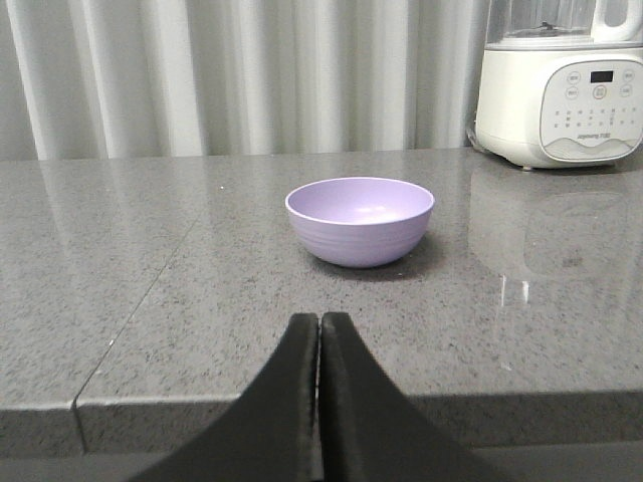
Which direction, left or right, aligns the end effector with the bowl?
right
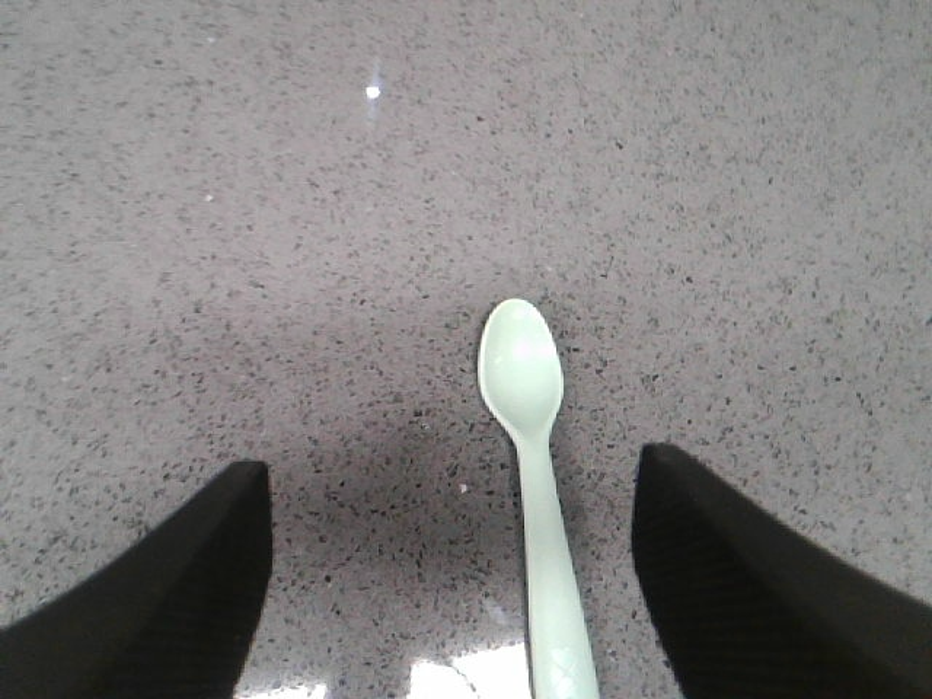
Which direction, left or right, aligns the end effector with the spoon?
right
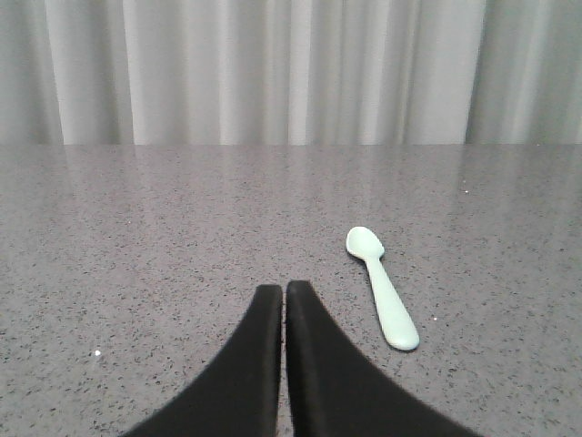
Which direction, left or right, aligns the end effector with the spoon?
right
